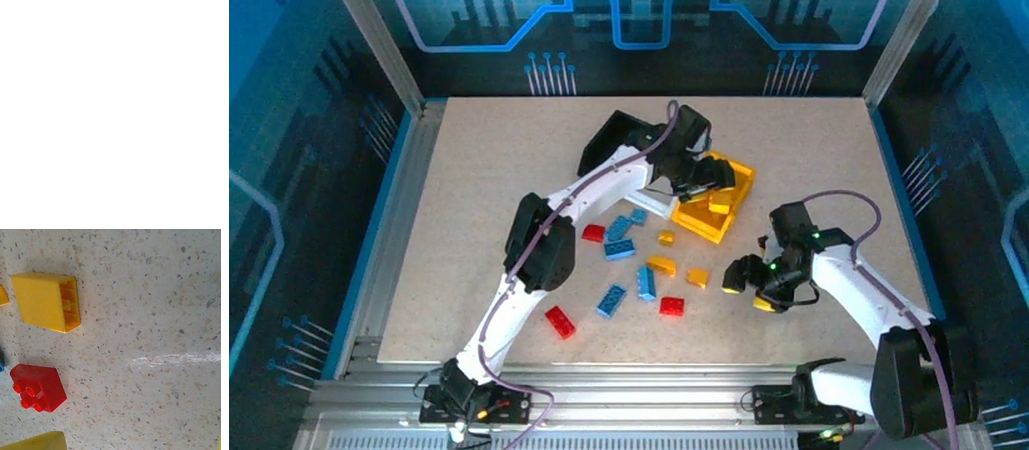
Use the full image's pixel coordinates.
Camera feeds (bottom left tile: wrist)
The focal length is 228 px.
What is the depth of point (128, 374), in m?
0.153
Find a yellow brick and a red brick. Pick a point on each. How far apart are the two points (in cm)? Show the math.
Yellow brick: at (47, 301), depth ≈ 13.4 cm
Red brick: at (39, 387), depth ≈ 17.5 cm
Gap in the image plane ≈ 6.0 cm
Depth gap = 17.5 - 13.4 = 4.1 cm
Straight-line distance = √(gap in the image plane² + depth gap²) = √(6.0² + 4.1²) = 7.3 cm
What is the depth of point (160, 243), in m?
0.107
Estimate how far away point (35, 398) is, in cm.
17.9
